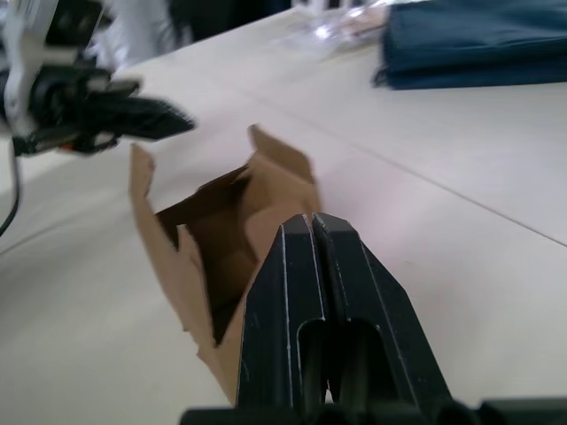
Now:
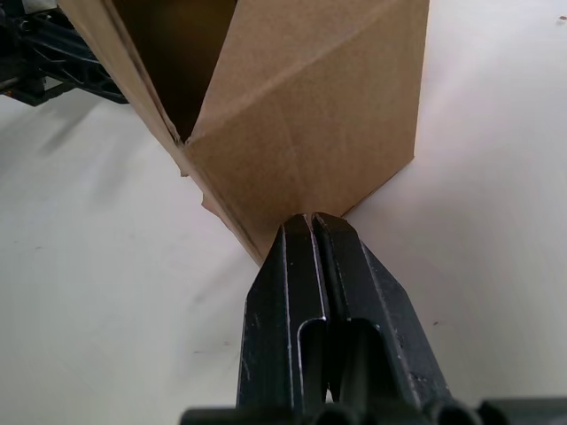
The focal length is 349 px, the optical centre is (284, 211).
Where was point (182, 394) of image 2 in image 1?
out of view
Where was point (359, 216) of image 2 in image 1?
hidden
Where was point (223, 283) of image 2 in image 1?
out of view
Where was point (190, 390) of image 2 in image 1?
out of view
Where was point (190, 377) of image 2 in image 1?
out of view
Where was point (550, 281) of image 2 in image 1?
out of view
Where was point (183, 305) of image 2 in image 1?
out of view
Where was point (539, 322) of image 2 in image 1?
out of view
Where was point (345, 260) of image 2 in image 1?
on the gripper
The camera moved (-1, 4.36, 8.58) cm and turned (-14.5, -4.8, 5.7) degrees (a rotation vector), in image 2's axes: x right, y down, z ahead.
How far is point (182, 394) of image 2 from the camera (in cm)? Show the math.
In image 1: out of view, so can't triangulate
Depth by eye: about 10.1 cm
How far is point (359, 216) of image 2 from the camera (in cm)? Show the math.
In image 1: hidden, so can't triangulate
Depth by eye: about 11.3 cm
